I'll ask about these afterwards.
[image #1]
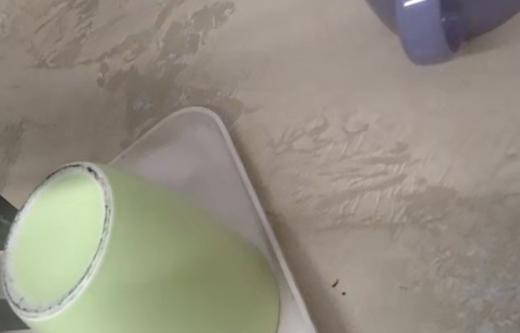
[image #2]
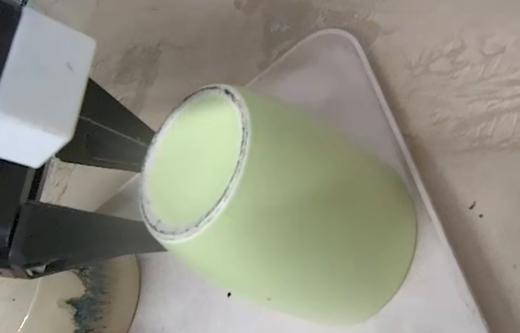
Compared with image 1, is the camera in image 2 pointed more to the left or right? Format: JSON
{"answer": "left"}

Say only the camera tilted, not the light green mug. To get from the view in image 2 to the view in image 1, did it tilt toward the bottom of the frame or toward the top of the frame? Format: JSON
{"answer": "toward the top of the frame"}

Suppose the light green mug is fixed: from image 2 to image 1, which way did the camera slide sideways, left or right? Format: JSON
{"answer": "right"}

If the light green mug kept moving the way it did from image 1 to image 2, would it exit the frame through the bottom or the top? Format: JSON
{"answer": "the top"}

